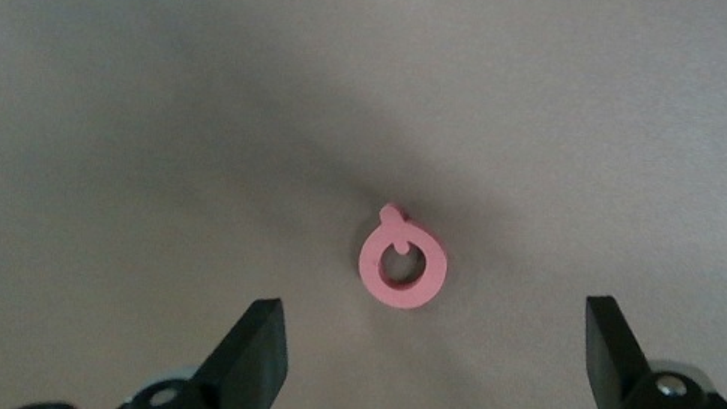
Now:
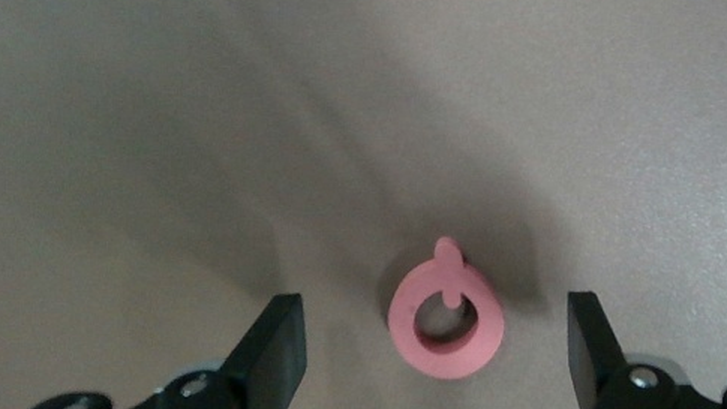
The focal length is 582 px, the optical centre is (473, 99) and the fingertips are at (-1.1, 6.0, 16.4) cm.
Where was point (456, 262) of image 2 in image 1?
[398, 220]
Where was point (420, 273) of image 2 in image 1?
[375, 233]
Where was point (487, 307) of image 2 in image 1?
[432, 249]
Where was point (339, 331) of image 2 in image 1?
[311, 281]
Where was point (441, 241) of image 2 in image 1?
[385, 206]
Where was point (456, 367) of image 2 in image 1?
[415, 298]
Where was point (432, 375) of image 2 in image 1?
[397, 306]
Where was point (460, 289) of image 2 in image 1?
[406, 239]
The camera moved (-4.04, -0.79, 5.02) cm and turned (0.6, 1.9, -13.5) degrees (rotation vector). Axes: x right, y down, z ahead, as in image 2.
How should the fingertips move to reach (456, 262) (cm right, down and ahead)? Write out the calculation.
Same point in image 1: (398, 220)
Lens distortion: small
With the camera's turn undone = (398, 220) rotated by (-0.6, -1.9, 13.5) degrees = (351, 204)
Parallax in x = 351 − 456 = -105 px
Pixels from centre = 351 − 473 = -122 px
Depth = (focal length × move right − pixels from centre × move ahead) ÷ parallax = (582 × (-4.04) − (-122) × 5.02) ÷ (-105) = (-2351.28 − (-612.44)) ÷ (-105) = -1738.84 ÷ (-105) = 16.6 cm
Right of the camera = (x − centre x) × depth ÷ focal length = (456 − 473) × 16.6 ÷ 582 = -0.5 cm
Down from the camera = (y − centre y) × depth ÷ focal length = (262 − 99) × 16.6 ÷ 582 = 4.6 cm
From the fingertips = (right, down, depth) − fingertips = (-0.5, 4.6, 16.6) − (-1.1, 6.0, 16.4) = (0.6, -1.4, 0.2) cm
Between the fingers? maybe
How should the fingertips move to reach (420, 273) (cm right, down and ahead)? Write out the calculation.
Same point in image 1: (375, 233)
Lens distortion: small
With the camera's turn undone = (375, 233) rotated by (-0.6, -1.9, 13.5) degrees = (325, 211)
Parallax in x = 325 − 420 = -95 px
Pixels from centre = 325 − 473 = -148 px
Depth = (focal length × move right − pixels from centre × move ahead) ÷ parallax = (582 × (-4.04) − (-148) × 5.02) ÷ (-95) = (-2351.28 − (-742.96)) ÷ (-95) = -1608.32 ÷ (-95) = 16.9 cm
Right of the camera = (x − centre x) × depth ÷ focal length = (420 − 473) × 16.9 ÷ 582 = -1.5 cm
Down from the camera = (y − centre y) × depth ÷ focal length = (273 − 99) × 16.9 ÷ 582 = 5.1 cm
From the fingertips = (right, down, depth) − fingertips = (-1.5, 5.1, 16.9) − (-1.1, 6.0, 16.4) = (-0.4, -0.9, 0.5) cm
Between the fingers? maybe
